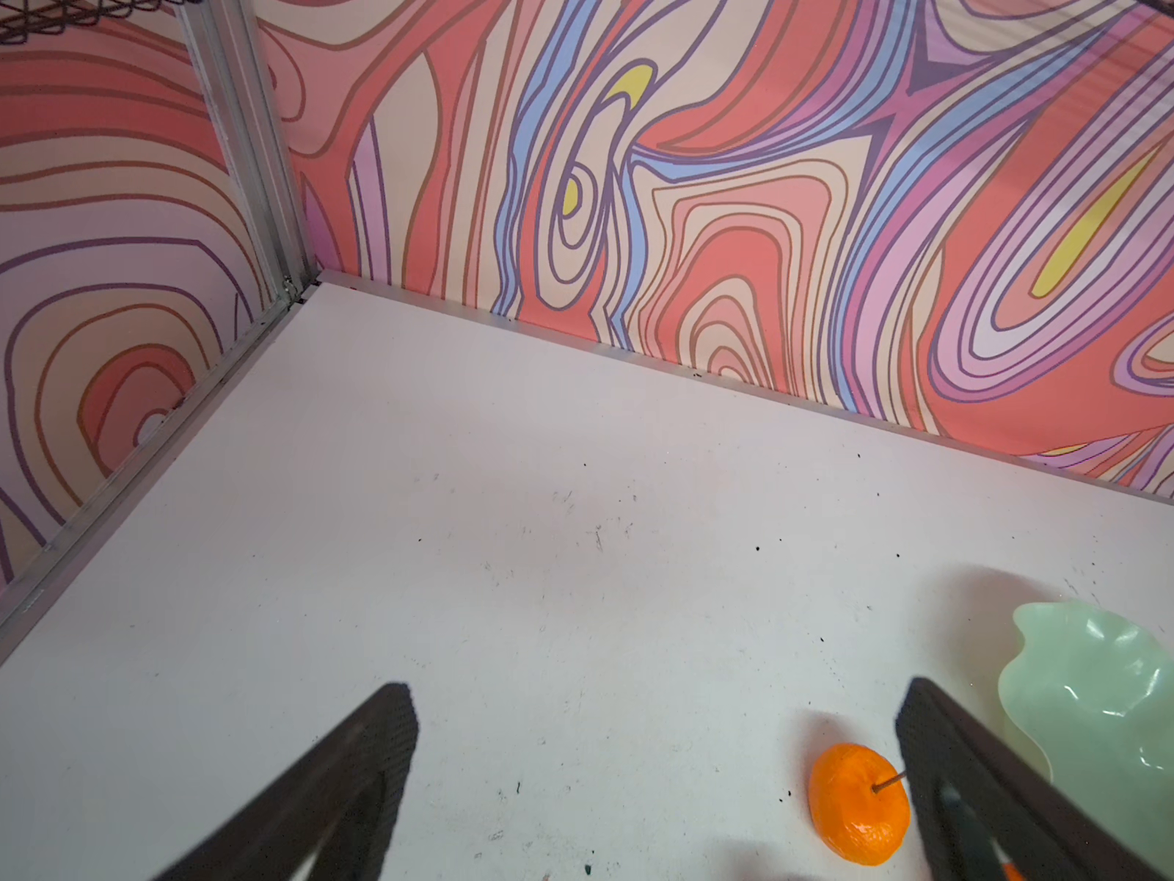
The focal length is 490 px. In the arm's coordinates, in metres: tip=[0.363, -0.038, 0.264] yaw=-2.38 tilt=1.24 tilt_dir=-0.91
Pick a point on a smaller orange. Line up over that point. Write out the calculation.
Smaller orange: pixel (858, 818)
Spot straight below the gripper: (516, 859)
Error right in the image ≈ 0.193 m
Error up in the image ≈ 0.017 m
Image right, in the arm's axes = (cos(yaw), sin(yaw)) = (cos(-2.38), sin(-2.38)) = (-0.724, -0.690)
Image up, in the arm's axes = (-sin(yaw), cos(yaw)) = (0.690, -0.724)
Move = error right * image right + error up * image up = 0.193 * (-0.724, -0.690) + 0.017 * (0.690, -0.724) = (-0.128, -0.145) m
New position = tip + move = (0.363, -0.038) + (-0.128, -0.145) = (0.235, -0.183) m
Distance to move = sqrt((-0.128)^2 + (-0.145)^2) = 0.193 m
Lined up already (within 0.02 m)? 0.193 >= 0.02, so no
